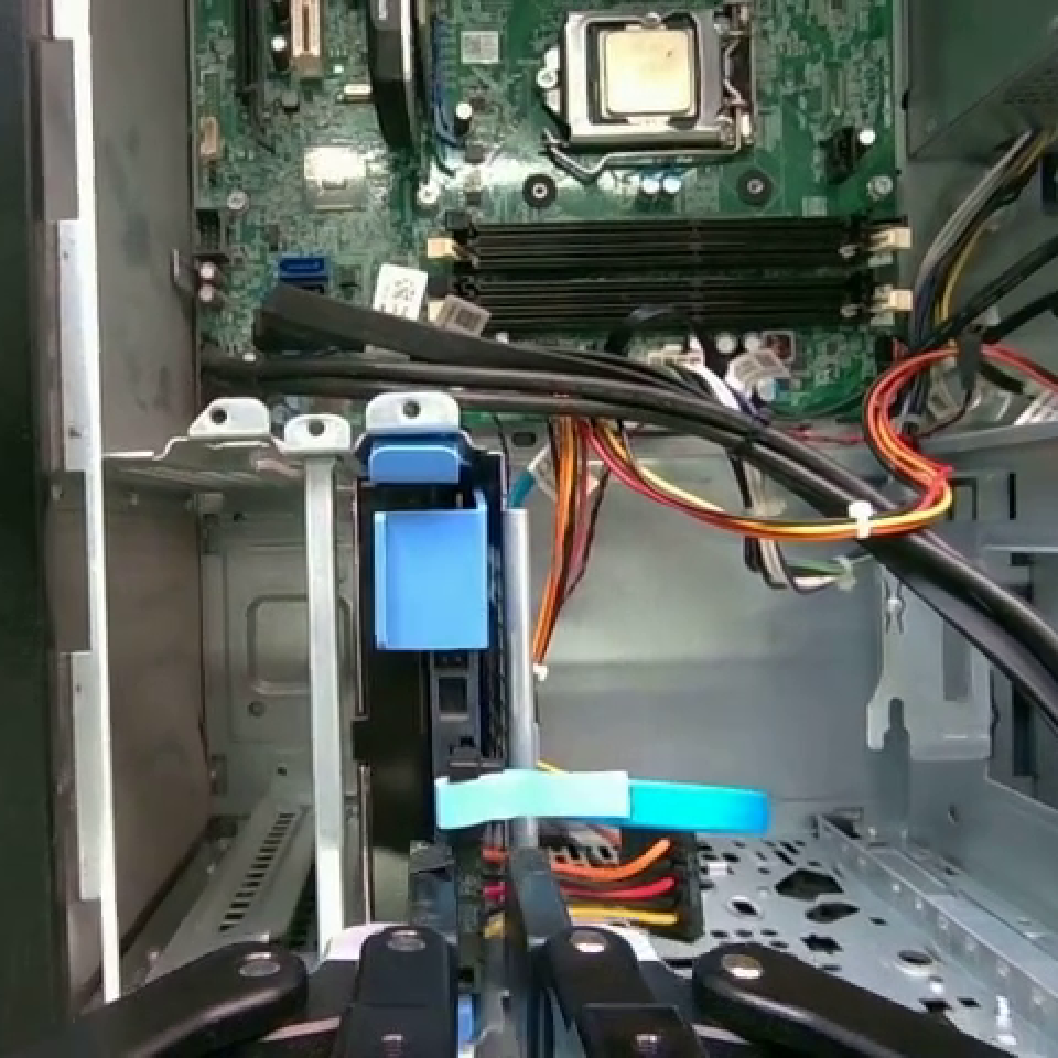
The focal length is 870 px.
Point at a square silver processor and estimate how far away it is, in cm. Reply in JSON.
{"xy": [644, 65], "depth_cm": 29.7}
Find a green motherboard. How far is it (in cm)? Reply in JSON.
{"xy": [298, 170], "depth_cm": 30.3}
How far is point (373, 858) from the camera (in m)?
0.169
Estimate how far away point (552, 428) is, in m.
0.251
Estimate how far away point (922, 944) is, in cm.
23.0
